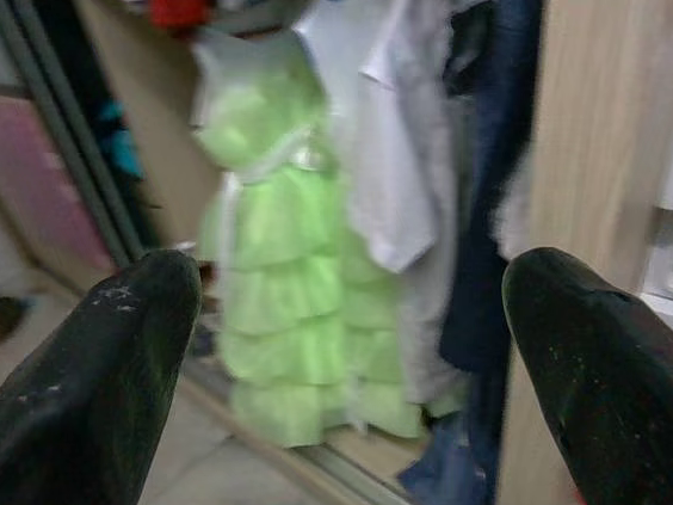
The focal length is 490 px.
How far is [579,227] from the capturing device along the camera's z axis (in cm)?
26.1

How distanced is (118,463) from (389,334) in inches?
21.92

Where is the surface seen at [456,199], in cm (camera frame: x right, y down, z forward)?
(11.7, -5.1, 47.8)

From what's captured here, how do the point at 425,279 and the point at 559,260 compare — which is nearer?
the point at 559,260

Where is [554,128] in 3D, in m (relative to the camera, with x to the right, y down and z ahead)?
(0.108, -0.061, 0.242)

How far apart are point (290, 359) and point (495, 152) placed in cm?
48.4

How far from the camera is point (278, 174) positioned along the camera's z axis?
0.65 meters

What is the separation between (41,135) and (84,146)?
0.284 feet

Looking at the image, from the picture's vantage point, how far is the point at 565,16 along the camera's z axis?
214 millimetres

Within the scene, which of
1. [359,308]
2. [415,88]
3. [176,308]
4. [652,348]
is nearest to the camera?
[652,348]

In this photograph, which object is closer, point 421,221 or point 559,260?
point 559,260

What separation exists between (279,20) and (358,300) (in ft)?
1.20

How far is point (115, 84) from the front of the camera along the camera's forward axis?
82.6 centimetres

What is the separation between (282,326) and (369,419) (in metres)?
0.19

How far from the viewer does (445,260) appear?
1.625ft

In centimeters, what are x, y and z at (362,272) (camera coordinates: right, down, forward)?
(3.0, 2.5, 58.1)

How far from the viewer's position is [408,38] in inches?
17.74

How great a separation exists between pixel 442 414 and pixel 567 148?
0.48m

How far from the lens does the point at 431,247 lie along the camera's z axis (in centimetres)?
49.2

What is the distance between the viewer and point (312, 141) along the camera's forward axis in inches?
25.11

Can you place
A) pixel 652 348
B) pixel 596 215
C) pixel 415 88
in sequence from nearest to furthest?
pixel 652 348, pixel 596 215, pixel 415 88

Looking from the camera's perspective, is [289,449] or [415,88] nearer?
[415,88]

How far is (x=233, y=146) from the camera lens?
2.045 ft
